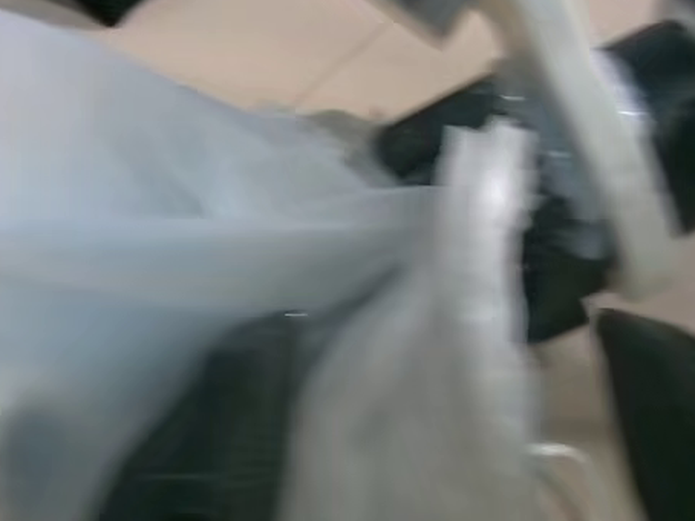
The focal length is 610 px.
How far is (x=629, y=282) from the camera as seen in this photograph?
0.323 ft

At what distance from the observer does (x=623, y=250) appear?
0.312 ft

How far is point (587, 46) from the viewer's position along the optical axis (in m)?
0.09

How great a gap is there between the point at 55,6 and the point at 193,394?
0.37 m

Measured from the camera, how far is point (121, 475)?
0.217 feet

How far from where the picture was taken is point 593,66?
9.1cm

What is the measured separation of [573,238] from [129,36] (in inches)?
12.67

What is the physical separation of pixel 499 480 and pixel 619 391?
2.1 centimetres

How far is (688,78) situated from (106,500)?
0.11 metres

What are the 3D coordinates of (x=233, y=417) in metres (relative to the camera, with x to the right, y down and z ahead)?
(-0.013, 0.018, 0.069)

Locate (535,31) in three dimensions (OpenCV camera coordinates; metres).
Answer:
(0.028, -0.035, 0.091)

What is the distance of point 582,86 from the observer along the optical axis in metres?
0.09

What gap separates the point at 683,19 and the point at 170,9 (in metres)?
0.33

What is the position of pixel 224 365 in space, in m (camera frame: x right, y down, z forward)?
(-0.016, 0.014, 0.079)

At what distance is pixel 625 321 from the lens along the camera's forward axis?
0.09 m

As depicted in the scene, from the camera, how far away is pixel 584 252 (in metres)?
0.10

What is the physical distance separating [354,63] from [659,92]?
0.710ft

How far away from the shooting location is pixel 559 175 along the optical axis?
97 millimetres
